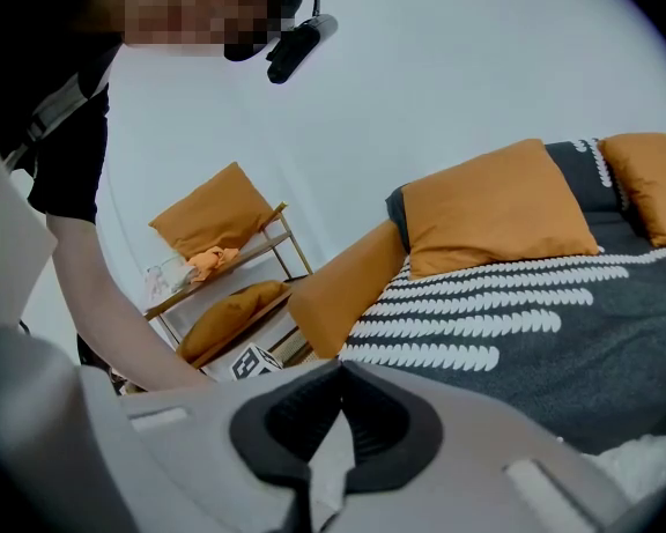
Question: Order the spot at [272, 163] and the spot at [330, 154] by distance to the camera: which is closest?
Answer: The spot at [330, 154]

Question: The spot at [249, 334] and the spot at [302, 305]: which one is nearer to the camera?
Answer: The spot at [302, 305]

Question: Between the spot at [199, 323] and the spot at [384, 297], how far is it? Answer in mm. A rough figure will do.
Answer: Approx. 629 millimeters

Question: How far into the scene is the spot at [199, 323], counting from the camera? Answer in mm. A rough figure will do.
Answer: Approx. 519 millimeters

Question: How distant is the spot at [330, 154] from the spot at [272, 163]? Answer in mm. A rough figure will do.
Answer: Approx. 451 millimeters

